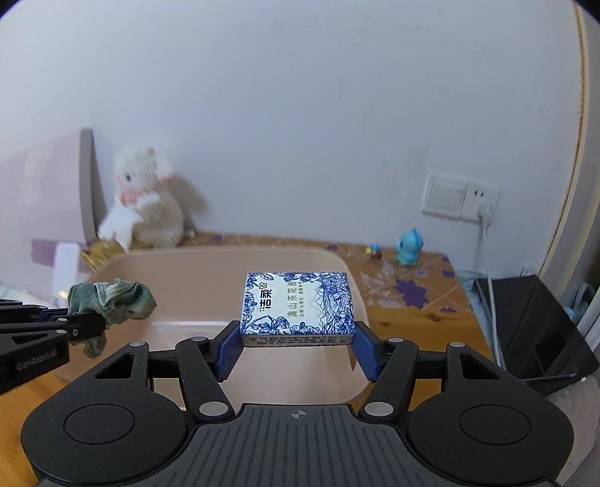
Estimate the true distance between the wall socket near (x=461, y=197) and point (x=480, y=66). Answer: 274 mm
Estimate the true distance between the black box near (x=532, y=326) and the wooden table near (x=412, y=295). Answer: 277 mm
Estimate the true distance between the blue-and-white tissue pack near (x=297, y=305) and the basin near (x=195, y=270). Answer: 228 mm
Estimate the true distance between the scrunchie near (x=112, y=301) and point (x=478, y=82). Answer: 622 mm
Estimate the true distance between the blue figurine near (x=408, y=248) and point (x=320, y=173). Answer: 217 mm
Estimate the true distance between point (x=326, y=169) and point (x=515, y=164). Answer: 402 mm
